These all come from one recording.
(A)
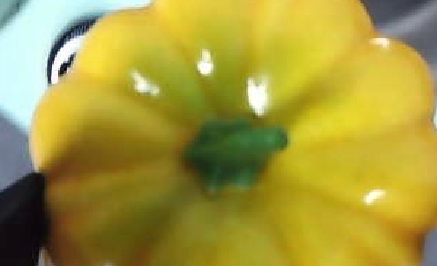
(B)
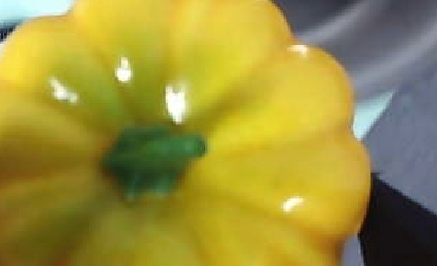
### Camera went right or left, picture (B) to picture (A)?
left

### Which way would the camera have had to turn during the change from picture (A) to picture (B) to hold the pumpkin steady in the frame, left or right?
left

